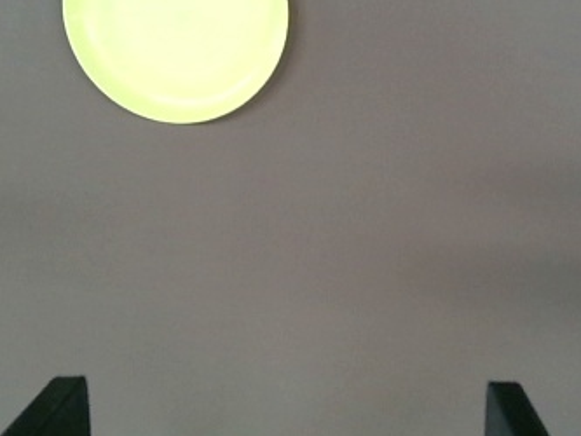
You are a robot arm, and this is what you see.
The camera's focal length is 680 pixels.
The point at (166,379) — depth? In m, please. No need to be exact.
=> Around 0.68 meters.
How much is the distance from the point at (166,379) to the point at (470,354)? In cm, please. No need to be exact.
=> Around 29 centimeters.
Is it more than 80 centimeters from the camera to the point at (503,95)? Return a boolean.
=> False
